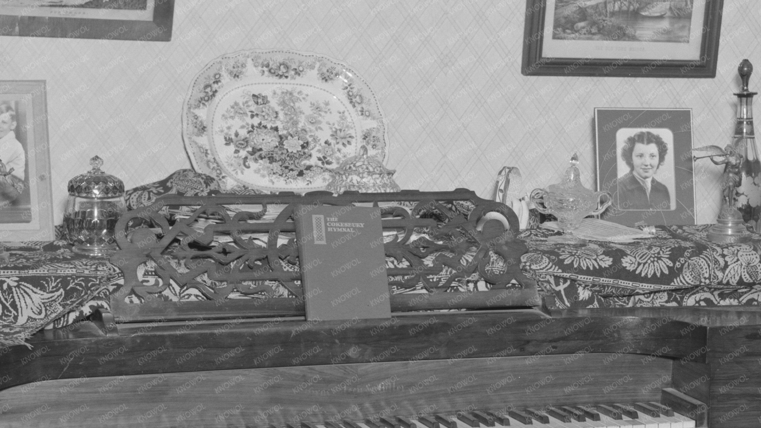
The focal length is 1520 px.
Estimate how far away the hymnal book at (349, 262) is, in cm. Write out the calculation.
Opposite edges: (343, 205), (343, 320)
Actual size: about 21.0 cm
Size in the image = 320 - 205 = 115 px
Distance = focal length * actual size / size in the image = 1520 * 21.0 / 115 = 277.6 cm
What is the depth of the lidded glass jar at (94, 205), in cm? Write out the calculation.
Opposite edges: (99, 157), (87, 254)
Actual size: about 20.2 cm
Size in the image = sqrt((99 - 87)^2 + (254 - 157)^2) = 98 px
Distance = focal length * actual size / size in the image = 1520 * 20.2 / 98 = 313.3 cm
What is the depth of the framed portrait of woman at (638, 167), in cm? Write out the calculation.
Opposite edges: (640, 108), (640, 224)
Actual size: about 28.4 cm
Size in the image = 224 - 108 = 116 px
Distance = focal length * actual size / size in the image = 1520 * 28.4 / 116 = 372.1 cm
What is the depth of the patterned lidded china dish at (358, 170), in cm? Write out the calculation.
Opposite edges: (325, 189), (398, 185)
Actual size: about 15.9 cm
Size in the image = sqrt((398 - 325)^2 + (189 - 185)^2) = 73 px
Distance = focal length * actual size / size in the image = 1520 * 15.9 / 73 = 331.1 cm
